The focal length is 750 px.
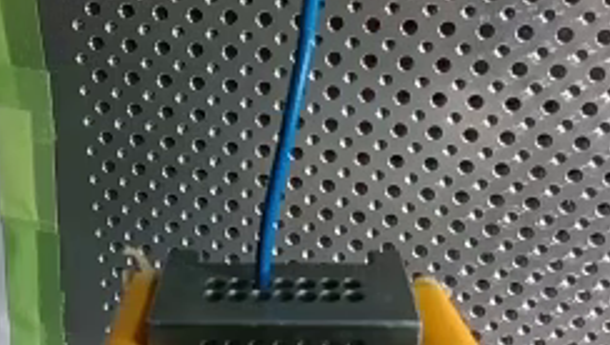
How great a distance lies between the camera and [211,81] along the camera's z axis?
44.0cm

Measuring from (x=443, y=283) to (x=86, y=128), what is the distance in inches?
9.66

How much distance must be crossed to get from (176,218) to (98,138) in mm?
71

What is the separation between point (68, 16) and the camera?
1.426 ft

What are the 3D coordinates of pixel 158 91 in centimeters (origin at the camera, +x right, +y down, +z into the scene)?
(-8.7, -4.9, 44.8)

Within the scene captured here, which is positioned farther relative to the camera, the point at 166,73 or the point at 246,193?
the point at 246,193

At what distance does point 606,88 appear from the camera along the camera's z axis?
41.5 centimetres

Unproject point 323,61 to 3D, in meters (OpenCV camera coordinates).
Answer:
(0.010, -0.063, 0.427)

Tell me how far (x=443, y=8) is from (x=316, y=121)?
0.095 meters

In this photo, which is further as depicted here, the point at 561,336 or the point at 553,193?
the point at 561,336

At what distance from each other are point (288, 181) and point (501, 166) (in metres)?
0.126

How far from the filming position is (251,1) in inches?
16.60

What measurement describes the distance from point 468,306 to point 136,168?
0.230m

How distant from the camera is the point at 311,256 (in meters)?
0.489

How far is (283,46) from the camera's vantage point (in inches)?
16.78

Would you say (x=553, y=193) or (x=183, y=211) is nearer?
(x=553, y=193)

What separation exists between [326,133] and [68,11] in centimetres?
16.6

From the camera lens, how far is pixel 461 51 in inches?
16.48

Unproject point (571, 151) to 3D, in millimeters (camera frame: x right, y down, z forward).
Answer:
(150, -12, 433)

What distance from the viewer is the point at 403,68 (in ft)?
1.397

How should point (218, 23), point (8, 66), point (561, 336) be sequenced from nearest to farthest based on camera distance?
point (218, 23) < point (8, 66) < point (561, 336)

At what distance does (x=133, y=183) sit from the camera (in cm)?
47.8

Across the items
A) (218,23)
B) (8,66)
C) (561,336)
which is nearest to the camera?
(218,23)
